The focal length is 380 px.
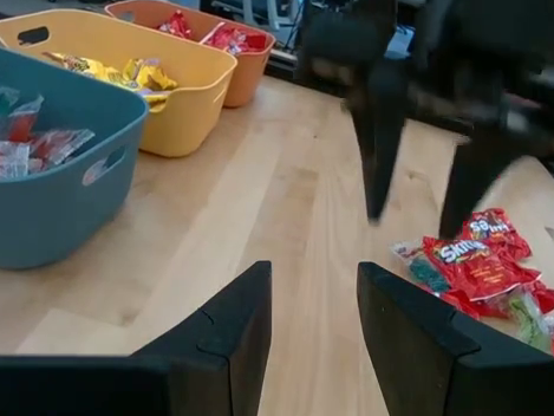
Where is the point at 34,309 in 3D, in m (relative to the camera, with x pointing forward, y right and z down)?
(0.223, -0.140, 0.059)

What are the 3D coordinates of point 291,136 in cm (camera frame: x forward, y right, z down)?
(48.9, 1.8, -9.1)

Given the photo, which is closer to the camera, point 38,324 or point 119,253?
point 38,324

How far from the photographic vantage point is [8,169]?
0.254 metres

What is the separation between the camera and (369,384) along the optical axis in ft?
0.762

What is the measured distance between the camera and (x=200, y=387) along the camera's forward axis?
47 millimetres

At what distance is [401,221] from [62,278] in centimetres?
30.3

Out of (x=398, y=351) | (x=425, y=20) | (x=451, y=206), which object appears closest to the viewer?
(x=398, y=351)

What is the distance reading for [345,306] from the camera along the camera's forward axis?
0.279 metres

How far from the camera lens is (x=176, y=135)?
0.365m

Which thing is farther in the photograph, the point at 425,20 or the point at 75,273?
the point at 75,273

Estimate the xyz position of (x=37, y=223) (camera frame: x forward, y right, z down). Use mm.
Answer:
(214, -133, 9)

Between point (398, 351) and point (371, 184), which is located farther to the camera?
point (371, 184)

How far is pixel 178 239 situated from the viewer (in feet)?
0.973

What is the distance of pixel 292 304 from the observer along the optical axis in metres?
0.270

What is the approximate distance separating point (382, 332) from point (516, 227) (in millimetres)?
432

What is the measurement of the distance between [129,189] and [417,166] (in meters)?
0.370

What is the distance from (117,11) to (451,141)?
52.8cm

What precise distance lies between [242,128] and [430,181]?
0.246 metres

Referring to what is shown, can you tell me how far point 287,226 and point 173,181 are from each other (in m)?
0.114

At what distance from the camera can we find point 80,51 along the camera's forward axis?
445 mm

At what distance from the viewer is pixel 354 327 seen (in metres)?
0.265

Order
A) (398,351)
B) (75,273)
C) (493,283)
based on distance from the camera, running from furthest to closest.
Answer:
1. (493,283)
2. (75,273)
3. (398,351)
